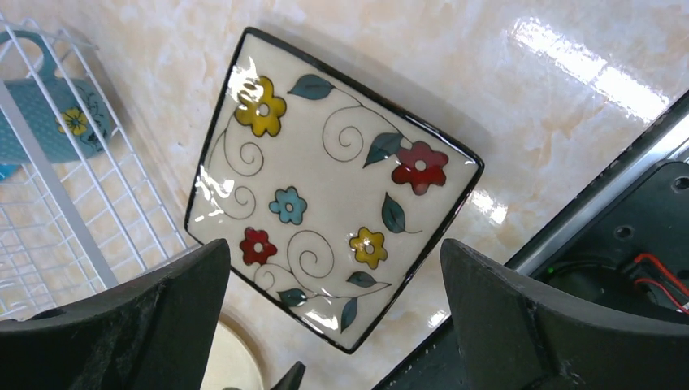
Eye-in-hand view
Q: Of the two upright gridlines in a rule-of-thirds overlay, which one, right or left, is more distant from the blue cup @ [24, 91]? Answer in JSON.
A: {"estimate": "right"}
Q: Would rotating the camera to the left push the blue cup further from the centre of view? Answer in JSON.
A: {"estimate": "no"}
